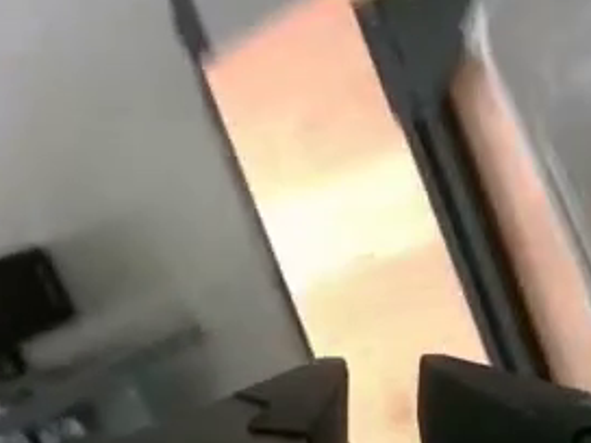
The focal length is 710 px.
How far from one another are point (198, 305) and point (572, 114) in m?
1.251

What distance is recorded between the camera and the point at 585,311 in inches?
12.05

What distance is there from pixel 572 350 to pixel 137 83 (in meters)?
1.284

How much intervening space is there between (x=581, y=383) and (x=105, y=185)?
139.0 cm

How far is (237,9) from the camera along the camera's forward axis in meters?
1.304

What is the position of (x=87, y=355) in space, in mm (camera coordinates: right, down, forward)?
(-512, 332, 1731)

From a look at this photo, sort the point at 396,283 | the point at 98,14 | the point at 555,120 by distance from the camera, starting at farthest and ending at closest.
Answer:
the point at 98,14 → the point at 396,283 → the point at 555,120

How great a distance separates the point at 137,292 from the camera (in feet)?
5.195

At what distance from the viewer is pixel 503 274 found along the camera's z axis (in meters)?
0.326

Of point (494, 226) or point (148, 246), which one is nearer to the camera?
point (494, 226)

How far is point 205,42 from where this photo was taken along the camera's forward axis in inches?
53.56

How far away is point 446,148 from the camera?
0.331m

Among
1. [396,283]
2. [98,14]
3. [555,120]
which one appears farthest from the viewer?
[98,14]

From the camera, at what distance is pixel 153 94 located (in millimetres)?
1450

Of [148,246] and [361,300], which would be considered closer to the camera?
[361,300]

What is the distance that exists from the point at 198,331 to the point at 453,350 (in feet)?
3.915

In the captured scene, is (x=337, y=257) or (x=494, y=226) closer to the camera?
(x=494, y=226)

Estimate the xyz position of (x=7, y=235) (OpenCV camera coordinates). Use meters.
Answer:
(-0.746, 0.039, 1.839)

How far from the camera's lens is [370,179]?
0.360 metres

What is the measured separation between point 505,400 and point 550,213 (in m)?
0.252

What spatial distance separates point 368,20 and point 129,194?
1.267 meters

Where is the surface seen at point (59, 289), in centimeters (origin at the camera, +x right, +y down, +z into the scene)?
(-58.2, 17.1, 174.5)

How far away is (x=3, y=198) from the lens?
181.5cm
